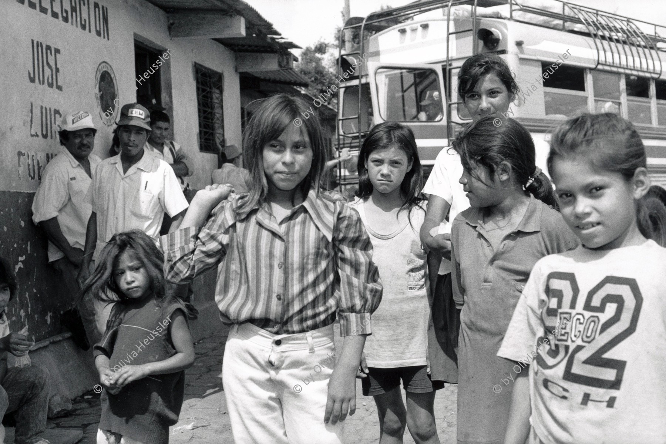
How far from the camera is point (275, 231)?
207cm

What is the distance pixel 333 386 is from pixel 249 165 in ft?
2.34

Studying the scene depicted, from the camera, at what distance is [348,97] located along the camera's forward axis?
9.90 metres

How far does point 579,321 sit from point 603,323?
6cm

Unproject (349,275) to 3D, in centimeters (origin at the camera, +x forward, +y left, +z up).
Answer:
(207, -5, -16)

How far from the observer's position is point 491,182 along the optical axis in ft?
7.52

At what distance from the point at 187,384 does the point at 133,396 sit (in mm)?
2621

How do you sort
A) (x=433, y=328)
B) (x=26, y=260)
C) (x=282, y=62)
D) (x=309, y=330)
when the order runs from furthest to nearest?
1. (x=282, y=62)
2. (x=26, y=260)
3. (x=433, y=328)
4. (x=309, y=330)

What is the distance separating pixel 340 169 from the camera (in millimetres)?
10086

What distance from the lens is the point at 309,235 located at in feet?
6.83

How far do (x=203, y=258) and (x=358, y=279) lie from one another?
46cm

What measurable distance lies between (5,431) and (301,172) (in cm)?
277

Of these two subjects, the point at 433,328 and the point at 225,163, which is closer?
the point at 433,328

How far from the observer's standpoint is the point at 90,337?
491cm

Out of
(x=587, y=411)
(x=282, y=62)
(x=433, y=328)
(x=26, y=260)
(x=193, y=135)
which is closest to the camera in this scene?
(x=587, y=411)

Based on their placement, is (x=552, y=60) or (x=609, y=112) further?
(x=552, y=60)

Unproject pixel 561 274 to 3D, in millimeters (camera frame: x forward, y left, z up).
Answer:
(1726, -564, -130)

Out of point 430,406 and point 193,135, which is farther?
point 193,135

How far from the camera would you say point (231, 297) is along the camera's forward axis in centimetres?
207

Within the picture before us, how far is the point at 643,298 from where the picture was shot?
5.18 ft

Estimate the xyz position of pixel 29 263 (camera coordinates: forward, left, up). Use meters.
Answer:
(4.68, 2.03, -0.28)

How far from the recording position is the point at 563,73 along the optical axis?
8211mm

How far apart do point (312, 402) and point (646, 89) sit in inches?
345
